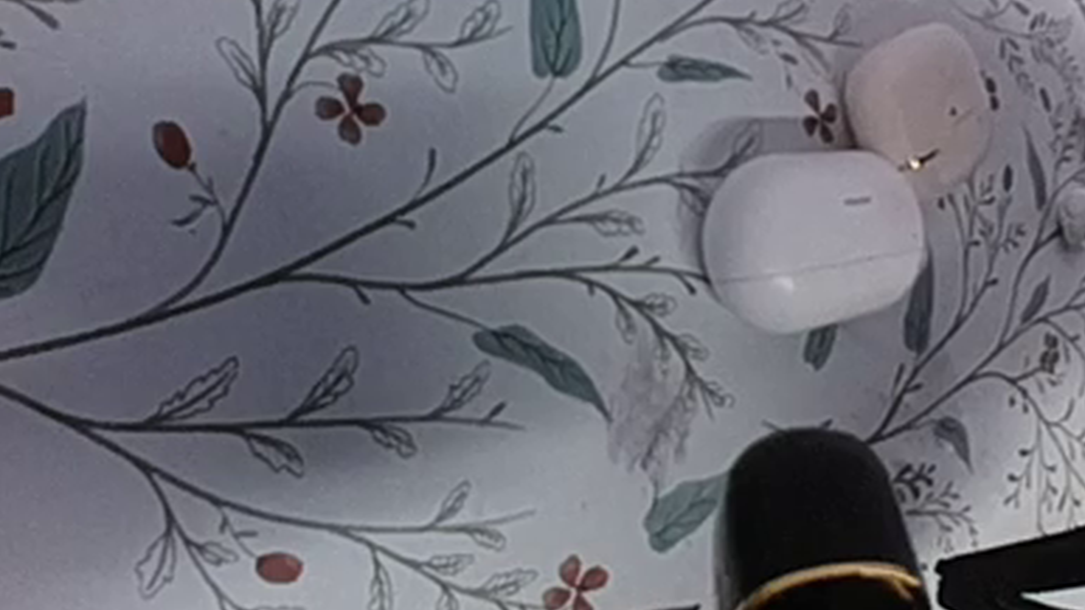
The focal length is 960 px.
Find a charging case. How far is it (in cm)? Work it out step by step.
Position in the image: (816, 234)
Opposite edges: (809, 157), (818, 328)
Size in the image = √((818 - 809)² + (328 - 157)²) = 171 px
Real size ≈ 3.8 cm
Depth = focal length · real size / size in the image = 960 · 3.8 / 171 = 21.3 cm
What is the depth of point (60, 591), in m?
0.12
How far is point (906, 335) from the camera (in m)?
0.26
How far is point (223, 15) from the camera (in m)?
0.15
